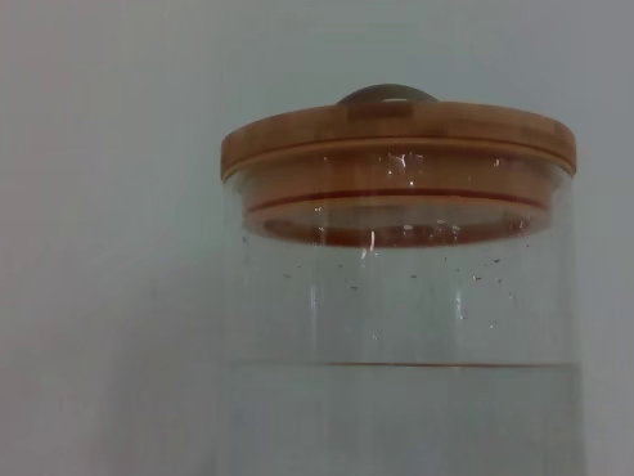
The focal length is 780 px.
<question>Compute the depth of the point at <156, 416> in camera coordinates. Round it.</question>
<answer>The point at <156, 416> sits about 42 cm away.</answer>
<question>Compute the depth of the point at <401, 409> in camera coordinates. Round it.</question>
<answer>The point at <401, 409> sits about 29 cm away.</answer>
<question>Compute the depth of the point at <43, 202> in camera coordinates. Round it.</question>
<answer>The point at <43, 202> sits about 42 cm away.</answer>
<question>Compute the depth of the point at <190, 63> in camera coordinates. Round it.</question>
<answer>The point at <190, 63> sits about 45 cm away.</answer>
<question>Compute the depth of the point at <608, 72> in camera coordinates. Round it.</question>
<answer>The point at <608, 72> sits about 53 cm away.</answer>
<question>Compute the depth of the point at <68, 108> in camera coordinates. Round it.</question>
<answer>The point at <68, 108> sits about 43 cm away.</answer>
